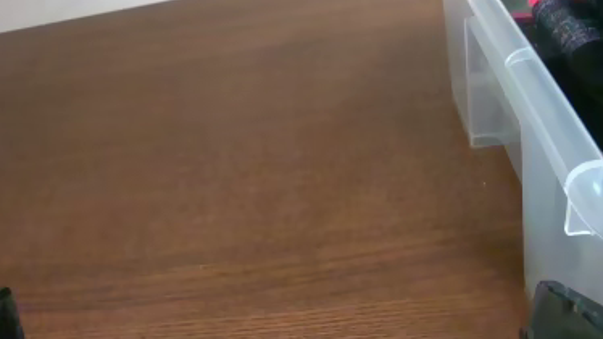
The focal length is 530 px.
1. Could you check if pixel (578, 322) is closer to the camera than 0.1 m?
yes
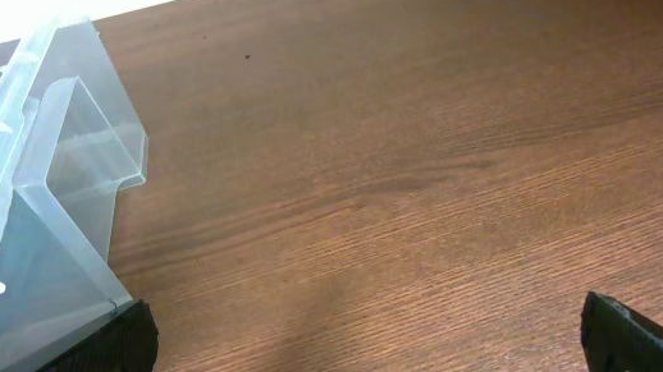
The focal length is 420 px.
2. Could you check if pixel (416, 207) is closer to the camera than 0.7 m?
yes
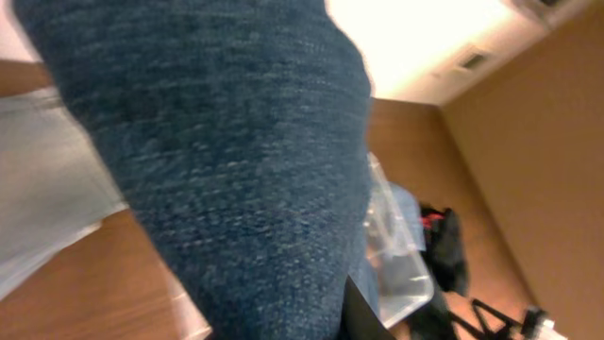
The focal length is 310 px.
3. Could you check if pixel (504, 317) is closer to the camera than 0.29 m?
no
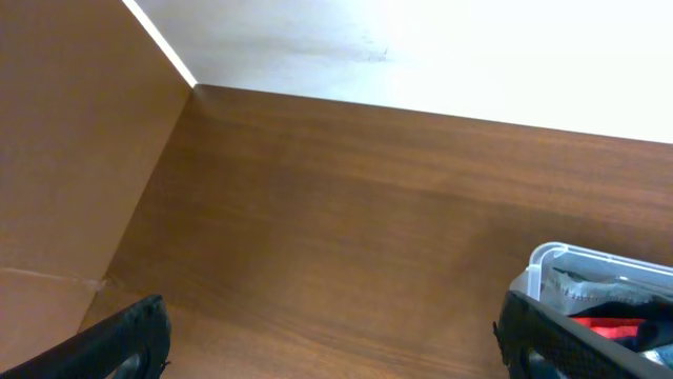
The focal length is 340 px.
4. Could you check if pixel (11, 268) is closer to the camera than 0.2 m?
no
